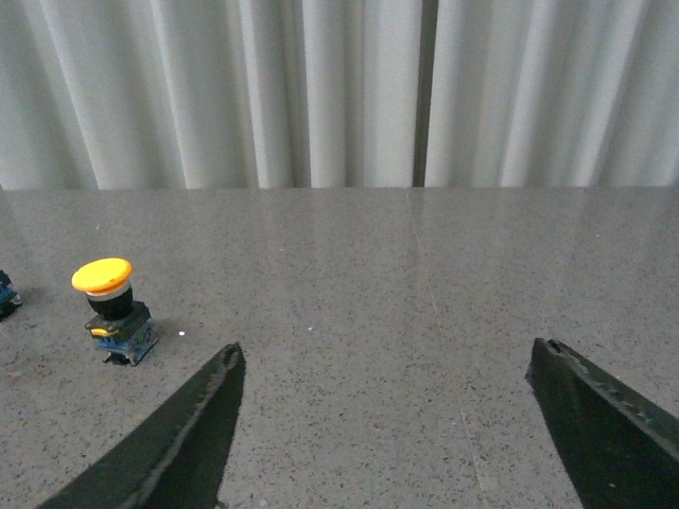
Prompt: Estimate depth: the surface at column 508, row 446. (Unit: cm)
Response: 25.3

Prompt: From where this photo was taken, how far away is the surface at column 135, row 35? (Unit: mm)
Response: 599

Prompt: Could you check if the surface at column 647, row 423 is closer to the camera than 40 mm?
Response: no

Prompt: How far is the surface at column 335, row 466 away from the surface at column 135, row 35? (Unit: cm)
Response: 63.7

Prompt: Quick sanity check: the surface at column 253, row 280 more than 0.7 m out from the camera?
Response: no

